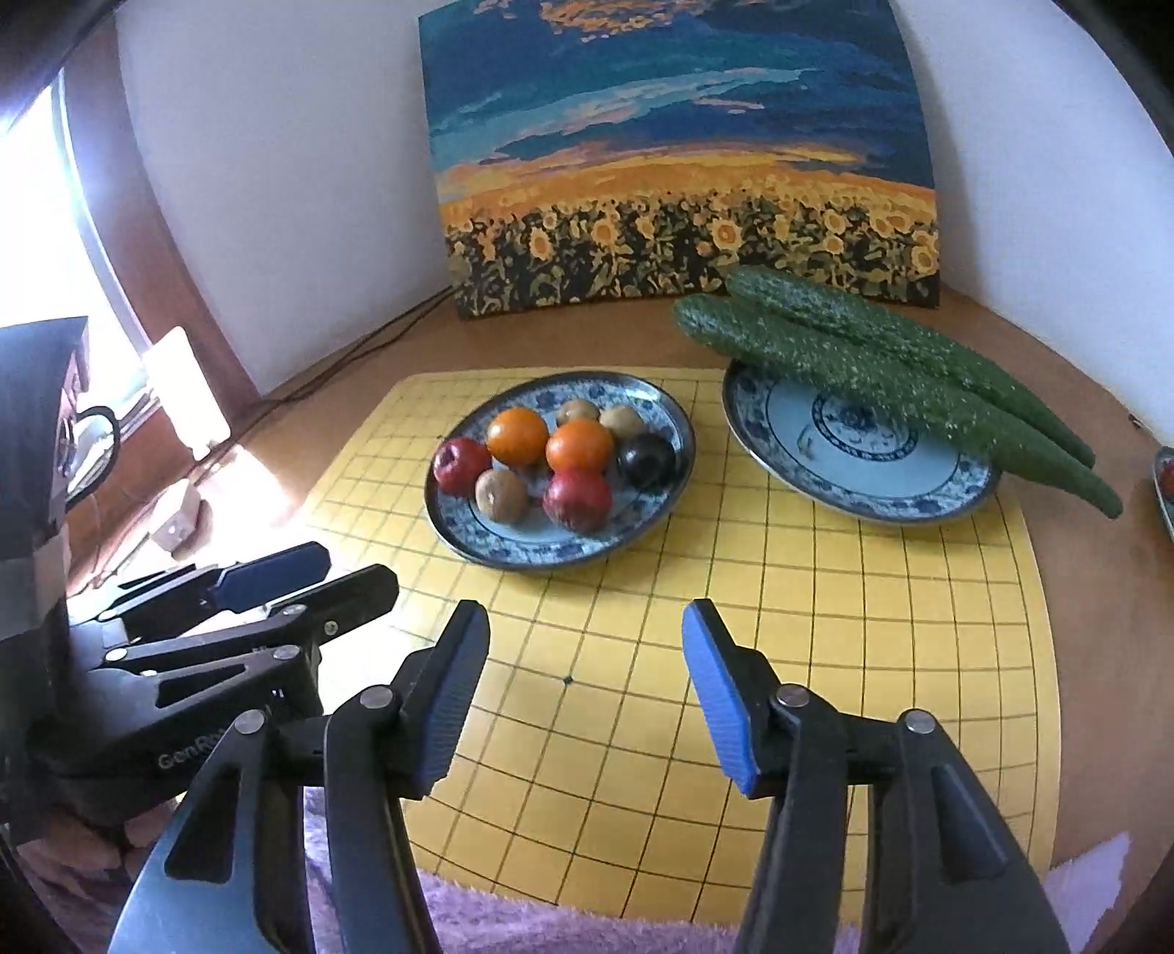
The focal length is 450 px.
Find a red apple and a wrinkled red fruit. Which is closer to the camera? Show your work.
Red apple: pixel (462, 459), depth ≈ 22.3 cm
Wrinkled red fruit: pixel (577, 498), depth ≈ 19.6 cm
Comparison: 19.6 < 22.3
Closer to the camera: wrinkled red fruit
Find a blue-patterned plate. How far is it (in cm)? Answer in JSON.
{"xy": [825, 445], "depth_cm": 21.8}
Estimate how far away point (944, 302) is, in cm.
32.0
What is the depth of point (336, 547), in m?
0.246
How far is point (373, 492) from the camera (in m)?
0.274
